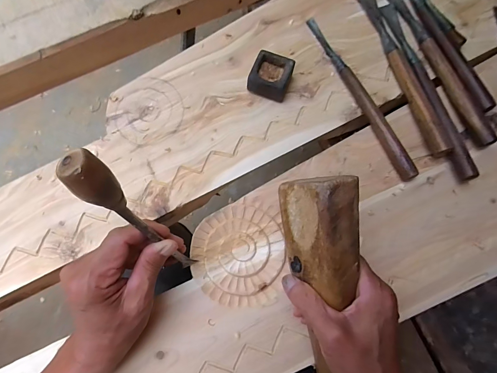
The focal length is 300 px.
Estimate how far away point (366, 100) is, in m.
0.369
